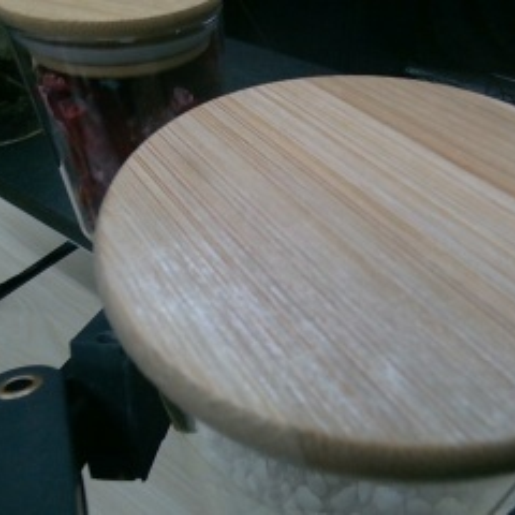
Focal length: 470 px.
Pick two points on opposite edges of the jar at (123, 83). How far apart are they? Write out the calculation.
Real size ≈ 6.1 cm
Opposite edges: (43, 117), (222, 43)
Size in pixels = √((222 − 43)² + (117 − 43)²) = 194 px
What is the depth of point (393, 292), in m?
0.06
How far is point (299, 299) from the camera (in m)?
0.06
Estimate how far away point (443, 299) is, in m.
0.06
